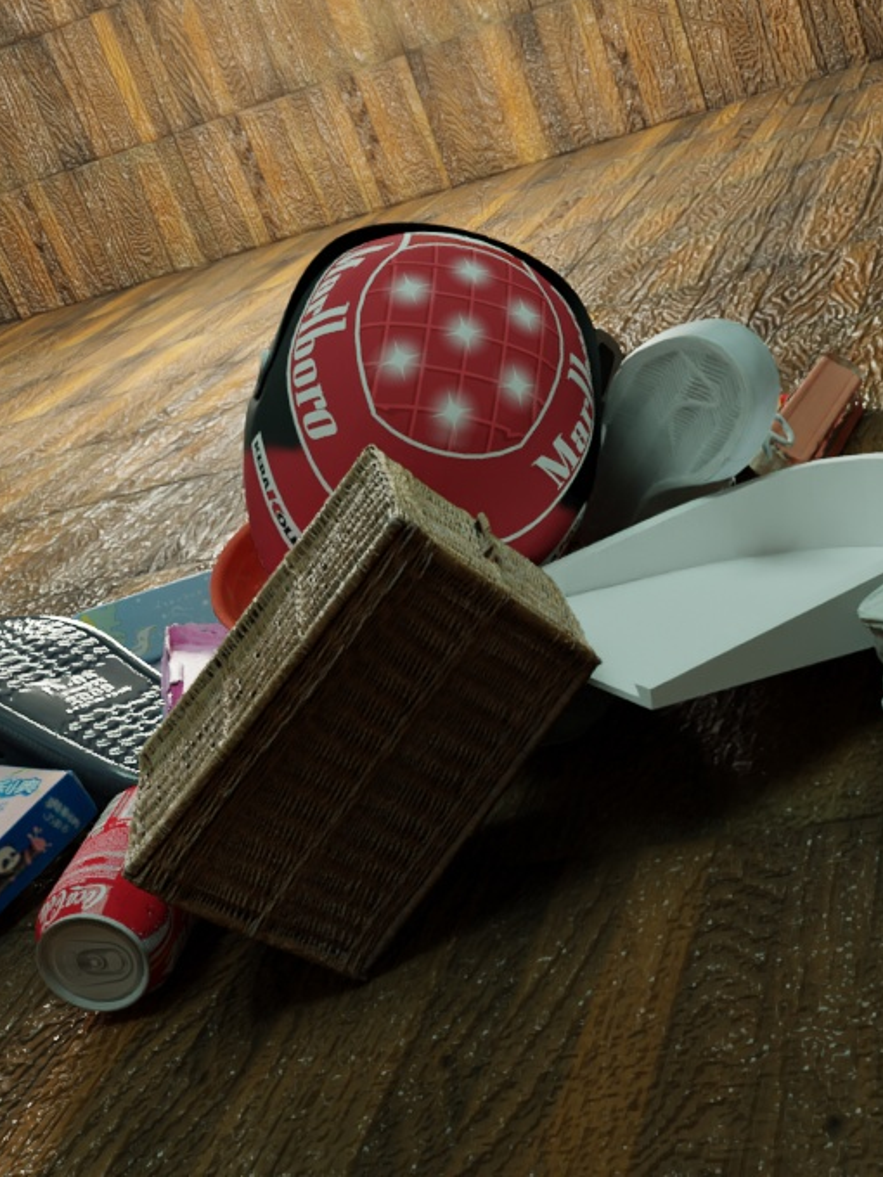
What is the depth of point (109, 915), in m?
0.70
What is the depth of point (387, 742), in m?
0.62
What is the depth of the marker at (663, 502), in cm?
104.8
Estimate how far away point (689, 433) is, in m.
0.88
